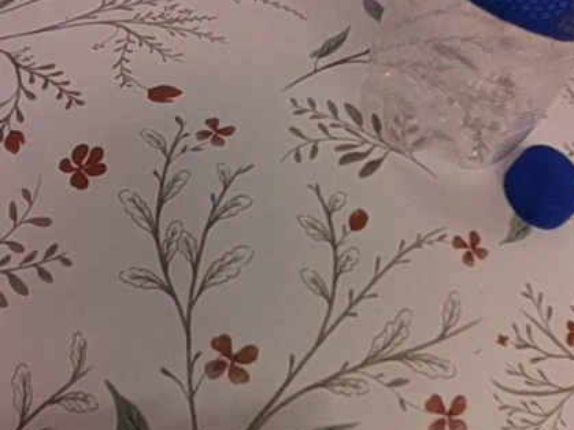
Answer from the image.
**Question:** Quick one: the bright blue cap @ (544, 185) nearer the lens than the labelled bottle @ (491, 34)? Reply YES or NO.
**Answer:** NO

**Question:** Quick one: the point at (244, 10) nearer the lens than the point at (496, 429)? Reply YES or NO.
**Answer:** NO

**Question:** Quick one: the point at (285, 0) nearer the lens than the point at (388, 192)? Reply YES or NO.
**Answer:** NO

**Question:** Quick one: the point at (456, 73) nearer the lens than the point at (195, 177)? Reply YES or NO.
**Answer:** YES

